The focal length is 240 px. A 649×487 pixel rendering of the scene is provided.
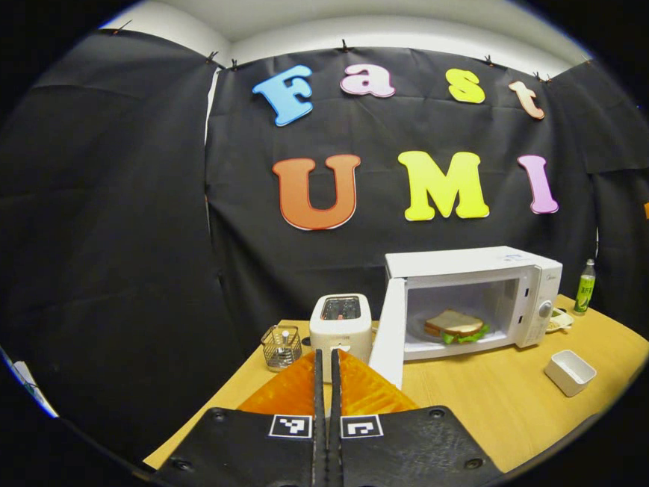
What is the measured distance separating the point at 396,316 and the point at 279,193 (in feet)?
2.128

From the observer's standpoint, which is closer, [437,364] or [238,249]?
[437,364]

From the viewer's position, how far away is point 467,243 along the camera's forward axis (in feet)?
2.417

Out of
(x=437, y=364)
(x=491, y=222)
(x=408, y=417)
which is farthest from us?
(x=491, y=222)

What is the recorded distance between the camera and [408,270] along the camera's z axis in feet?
1.379

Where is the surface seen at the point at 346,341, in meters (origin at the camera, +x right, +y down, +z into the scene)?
(0.036, 0.190, 0.375)

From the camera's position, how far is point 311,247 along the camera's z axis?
776 millimetres

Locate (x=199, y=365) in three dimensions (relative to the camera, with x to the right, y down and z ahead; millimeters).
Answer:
(-433, 468, 636)

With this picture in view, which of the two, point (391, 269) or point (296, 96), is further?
point (296, 96)

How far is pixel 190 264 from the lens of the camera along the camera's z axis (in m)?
0.674

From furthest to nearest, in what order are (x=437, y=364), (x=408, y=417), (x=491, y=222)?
1. (x=491, y=222)
2. (x=437, y=364)
3. (x=408, y=417)

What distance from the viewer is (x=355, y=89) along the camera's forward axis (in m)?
0.746

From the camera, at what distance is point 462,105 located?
2.294 ft

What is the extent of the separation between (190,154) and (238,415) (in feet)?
2.755

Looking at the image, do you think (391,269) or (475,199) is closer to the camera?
(391,269)

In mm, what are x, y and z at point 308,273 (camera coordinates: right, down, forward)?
(-52, 112, 775)

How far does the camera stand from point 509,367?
1.039 feet

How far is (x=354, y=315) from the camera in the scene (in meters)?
0.426

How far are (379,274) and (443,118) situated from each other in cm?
72.6

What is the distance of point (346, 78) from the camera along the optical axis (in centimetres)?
74.2

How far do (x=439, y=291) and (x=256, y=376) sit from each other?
511mm

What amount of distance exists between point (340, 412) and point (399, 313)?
19.2 centimetres

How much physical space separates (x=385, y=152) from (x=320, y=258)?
0.475 metres
